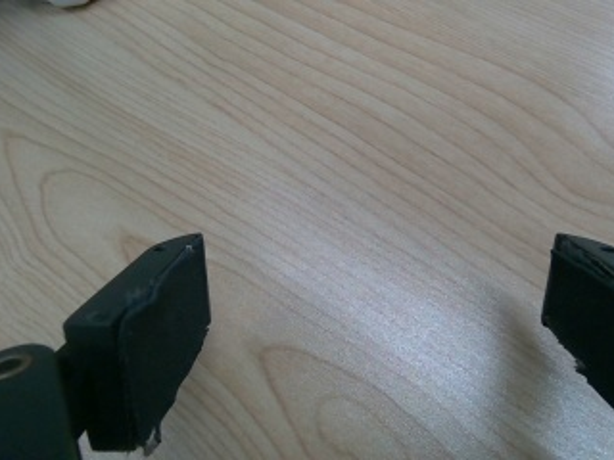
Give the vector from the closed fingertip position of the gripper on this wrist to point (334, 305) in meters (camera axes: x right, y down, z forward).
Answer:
(-0.010, 0.014, 0.003)

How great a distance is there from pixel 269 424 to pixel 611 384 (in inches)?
2.88

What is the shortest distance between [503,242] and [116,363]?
10.2 cm

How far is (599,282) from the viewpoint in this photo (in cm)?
7.0

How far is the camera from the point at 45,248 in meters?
0.134

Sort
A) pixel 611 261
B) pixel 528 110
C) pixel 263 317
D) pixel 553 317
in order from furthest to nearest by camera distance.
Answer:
1. pixel 528 110
2. pixel 263 317
3. pixel 553 317
4. pixel 611 261

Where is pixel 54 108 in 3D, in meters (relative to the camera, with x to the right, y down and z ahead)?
(-0.095, -0.046, 0.165)

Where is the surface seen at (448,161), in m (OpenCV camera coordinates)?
(0.046, -0.022, 0.133)

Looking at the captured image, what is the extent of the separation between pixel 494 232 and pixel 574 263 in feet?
0.145

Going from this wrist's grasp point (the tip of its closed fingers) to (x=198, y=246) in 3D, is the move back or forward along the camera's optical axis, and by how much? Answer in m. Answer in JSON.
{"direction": "back", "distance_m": 0.021}

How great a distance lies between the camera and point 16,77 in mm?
176

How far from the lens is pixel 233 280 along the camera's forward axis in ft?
0.398

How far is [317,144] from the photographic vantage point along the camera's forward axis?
14.2 cm

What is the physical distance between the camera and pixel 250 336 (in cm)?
11.3

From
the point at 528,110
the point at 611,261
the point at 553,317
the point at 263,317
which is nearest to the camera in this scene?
the point at 611,261

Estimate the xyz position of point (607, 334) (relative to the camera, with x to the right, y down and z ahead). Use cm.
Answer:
(5.3, 1.8, 6.9)

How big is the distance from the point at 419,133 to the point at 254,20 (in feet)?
0.300

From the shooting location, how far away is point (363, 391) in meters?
0.103

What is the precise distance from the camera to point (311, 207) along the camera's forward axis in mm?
130

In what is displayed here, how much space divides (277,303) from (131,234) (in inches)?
2.05

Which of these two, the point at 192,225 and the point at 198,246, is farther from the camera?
the point at 192,225

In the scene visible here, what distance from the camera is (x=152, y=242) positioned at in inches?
5.15

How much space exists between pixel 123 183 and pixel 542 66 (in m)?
0.156

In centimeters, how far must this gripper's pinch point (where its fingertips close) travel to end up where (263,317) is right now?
3.4

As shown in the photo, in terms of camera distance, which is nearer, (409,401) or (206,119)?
(409,401)

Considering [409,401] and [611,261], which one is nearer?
[611,261]

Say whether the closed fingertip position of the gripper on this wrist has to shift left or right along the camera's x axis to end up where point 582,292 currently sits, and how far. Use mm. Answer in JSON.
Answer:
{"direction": "right", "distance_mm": 34}
